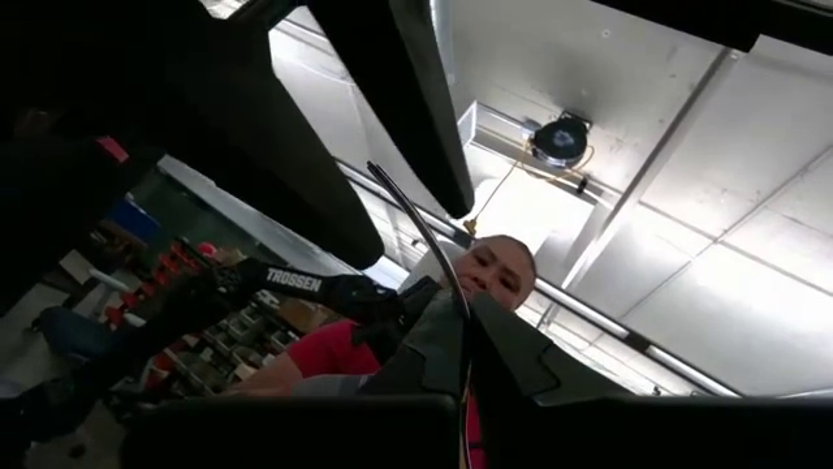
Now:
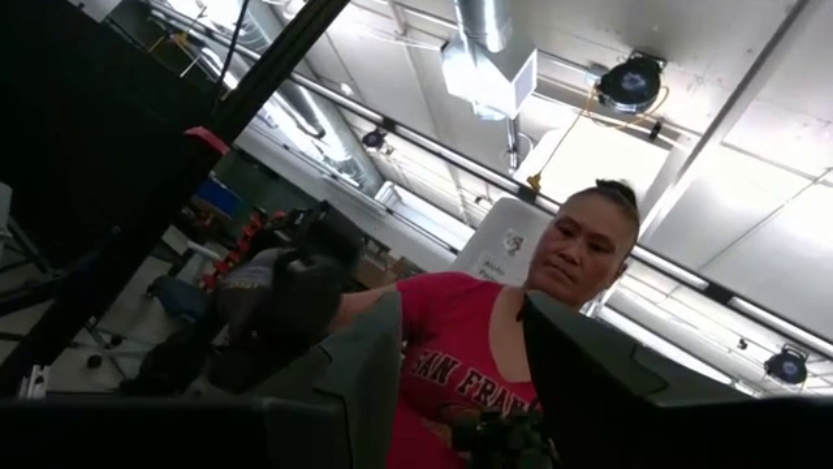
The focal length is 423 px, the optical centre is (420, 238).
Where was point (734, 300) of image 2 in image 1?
[651, 348]
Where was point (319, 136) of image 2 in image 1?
hidden
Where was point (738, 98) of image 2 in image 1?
[652, 163]
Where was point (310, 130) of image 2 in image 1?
hidden
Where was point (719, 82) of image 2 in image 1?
[636, 147]
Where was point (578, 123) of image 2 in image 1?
[512, 173]
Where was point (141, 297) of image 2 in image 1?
[23, 332]
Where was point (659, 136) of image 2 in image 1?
[585, 191]
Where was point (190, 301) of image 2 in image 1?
[85, 338]
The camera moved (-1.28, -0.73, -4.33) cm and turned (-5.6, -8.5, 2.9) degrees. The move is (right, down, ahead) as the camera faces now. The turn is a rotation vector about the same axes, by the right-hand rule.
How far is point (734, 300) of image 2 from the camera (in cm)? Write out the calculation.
Same point in image 1: (651, 348)
Lens distortion: small
Corrected for the turn = (651, 348) rotated by (5.6, 8.5, -2.9) degrees = (739, 299)
Disparity in x = 739 − 734 = 5 px, too small to triangulate
Depth by eye ≈ 216.1 cm
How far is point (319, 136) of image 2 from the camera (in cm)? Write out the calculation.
Same point in image 1: hidden, so can't triangulate
Depth by eye ≈ 480.7 cm
